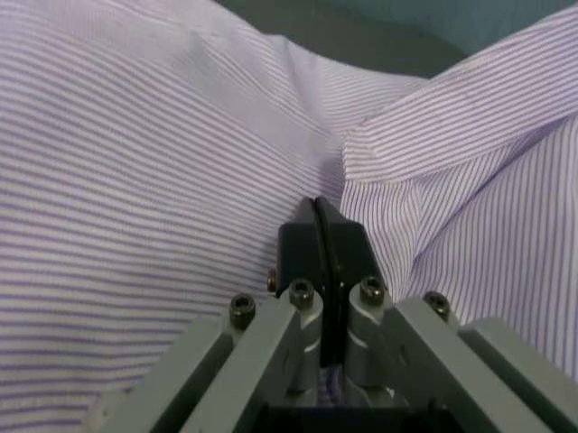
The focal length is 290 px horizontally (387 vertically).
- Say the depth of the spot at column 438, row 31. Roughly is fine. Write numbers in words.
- nineteen inches
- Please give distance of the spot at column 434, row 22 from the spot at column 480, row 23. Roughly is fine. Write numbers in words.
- four inches
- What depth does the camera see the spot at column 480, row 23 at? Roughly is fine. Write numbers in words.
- nineteen inches
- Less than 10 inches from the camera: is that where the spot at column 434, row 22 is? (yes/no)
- no
